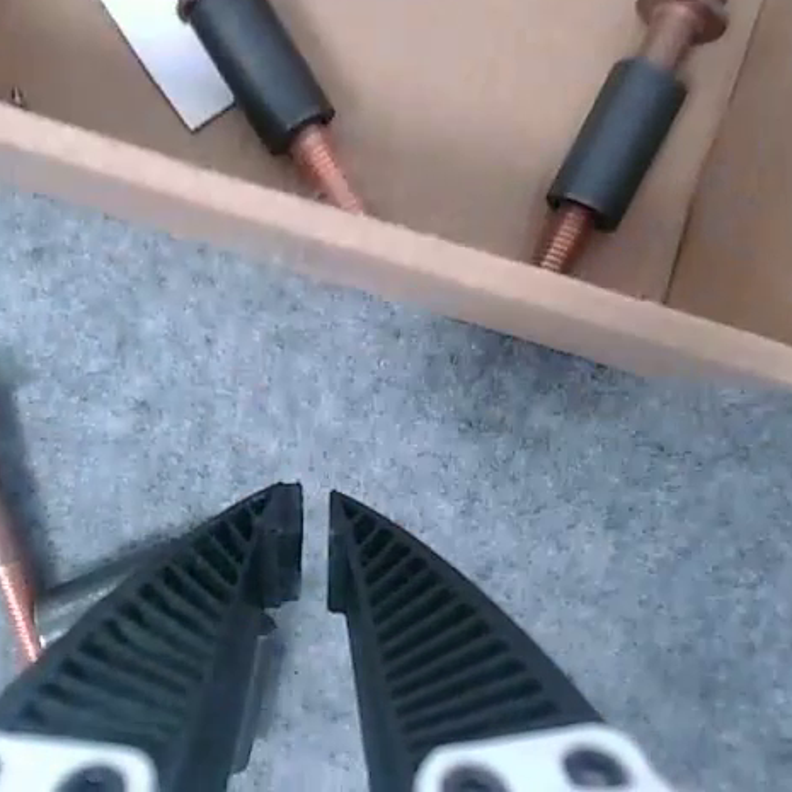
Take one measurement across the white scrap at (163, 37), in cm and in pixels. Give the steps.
Actual size ≈ 1.4 cm
Edge pixels: (136, 55), (185, 24)
Size in the image = √((185 - 136)² + (55 - 24)²) = 58 px
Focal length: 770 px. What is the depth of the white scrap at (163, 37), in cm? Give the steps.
Depth = focal length · actual size / size in the image = 770 · 1.4 / 58 = 18.6 cm
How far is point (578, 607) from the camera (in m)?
0.191
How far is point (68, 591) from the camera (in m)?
0.174
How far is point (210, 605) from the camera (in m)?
0.100
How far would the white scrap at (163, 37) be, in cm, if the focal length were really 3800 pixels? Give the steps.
Depth = focal length · actual size / size in the image = 3800 · 1.4 / 58 = 91.7 cm
